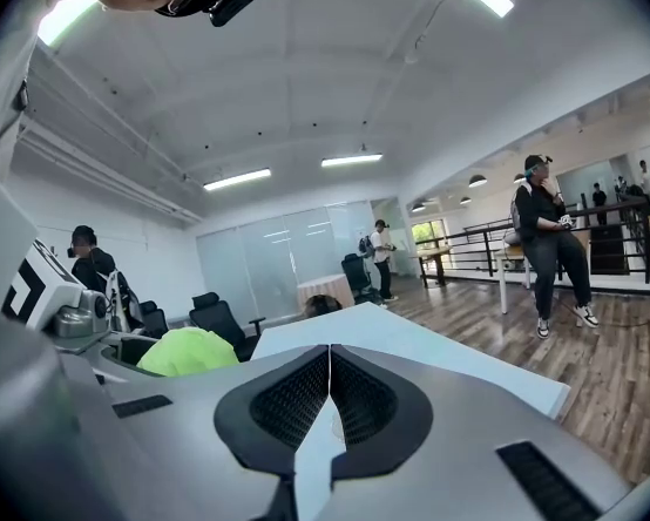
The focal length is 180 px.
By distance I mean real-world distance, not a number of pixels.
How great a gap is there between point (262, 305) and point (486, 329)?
371.8 centimetres

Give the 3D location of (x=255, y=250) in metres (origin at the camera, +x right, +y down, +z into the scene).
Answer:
(-1.455, -0.204, 3.571)

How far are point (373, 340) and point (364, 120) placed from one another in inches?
145.14

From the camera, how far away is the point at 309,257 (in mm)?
3727

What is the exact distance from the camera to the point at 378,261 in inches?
128.46

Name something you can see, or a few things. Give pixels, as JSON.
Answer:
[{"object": "cabbage", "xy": [187, 353]}]

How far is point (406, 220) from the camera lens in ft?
13.30

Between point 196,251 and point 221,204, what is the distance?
113.3 centimetres

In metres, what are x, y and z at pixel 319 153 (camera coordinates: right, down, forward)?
(-0.133, -2.306, 3.452)

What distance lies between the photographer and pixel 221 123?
2146mm

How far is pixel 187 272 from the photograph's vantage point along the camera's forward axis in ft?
9.98

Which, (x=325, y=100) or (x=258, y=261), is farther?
(x=258, y=261)

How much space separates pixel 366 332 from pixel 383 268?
8.640 feet

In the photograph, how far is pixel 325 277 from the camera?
3511mm

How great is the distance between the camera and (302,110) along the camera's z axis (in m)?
2.36

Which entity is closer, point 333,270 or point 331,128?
point 331,128

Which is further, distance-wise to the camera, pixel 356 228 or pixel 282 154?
pixel 356 228

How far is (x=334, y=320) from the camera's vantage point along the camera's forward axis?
3.511ft
